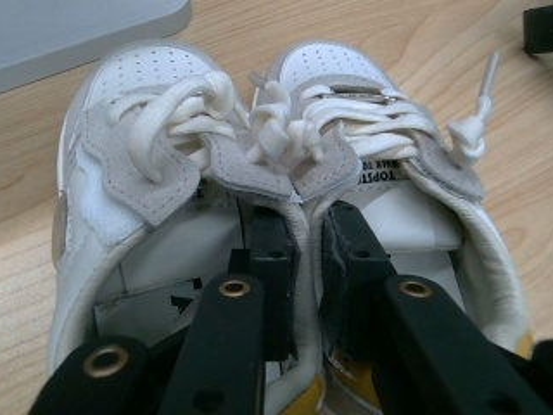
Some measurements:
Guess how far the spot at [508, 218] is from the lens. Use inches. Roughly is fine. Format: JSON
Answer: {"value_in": 7}
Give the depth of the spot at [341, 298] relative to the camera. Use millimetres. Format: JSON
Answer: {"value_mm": 80}
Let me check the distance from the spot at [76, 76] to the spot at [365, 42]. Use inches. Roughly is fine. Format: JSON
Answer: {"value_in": 6}
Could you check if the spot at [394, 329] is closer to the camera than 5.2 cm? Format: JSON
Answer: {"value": false}
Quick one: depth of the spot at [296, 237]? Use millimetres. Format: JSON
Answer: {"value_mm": 95}
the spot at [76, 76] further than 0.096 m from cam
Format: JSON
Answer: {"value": true}
